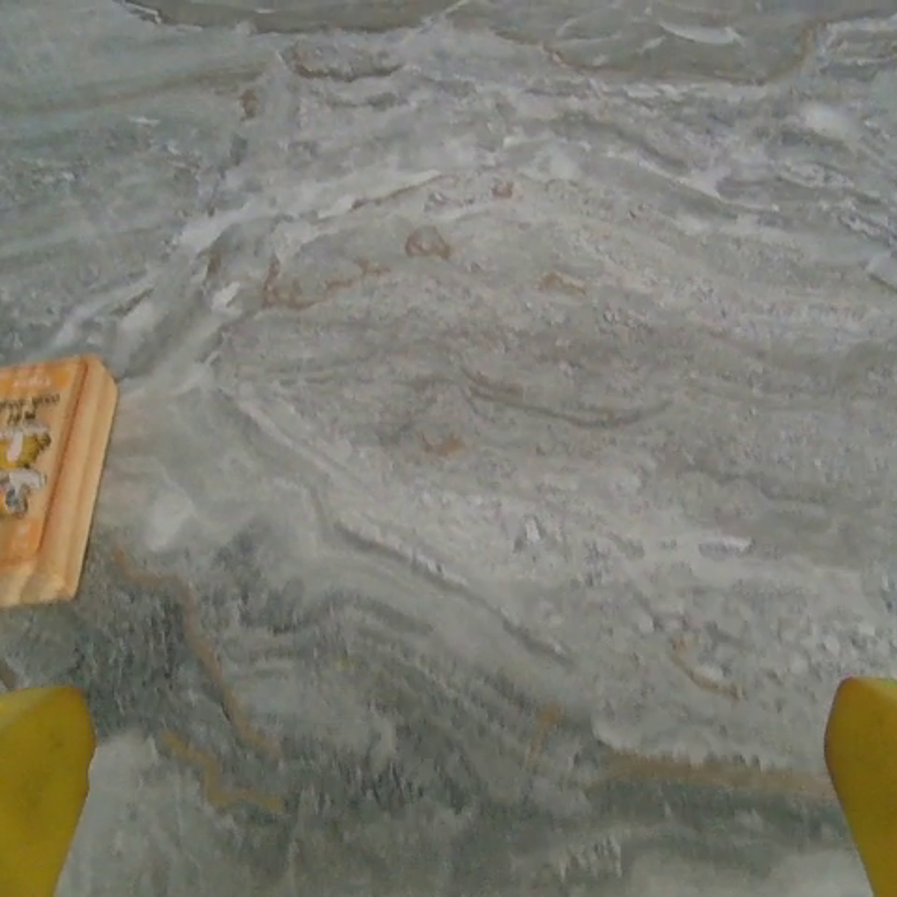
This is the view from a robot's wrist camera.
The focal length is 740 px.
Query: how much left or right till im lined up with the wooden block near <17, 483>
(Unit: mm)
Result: 97 millimetres left
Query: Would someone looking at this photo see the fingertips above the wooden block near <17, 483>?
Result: no
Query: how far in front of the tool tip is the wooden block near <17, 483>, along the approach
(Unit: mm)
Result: 74 millimetres
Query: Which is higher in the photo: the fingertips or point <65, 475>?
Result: point <65, 475>
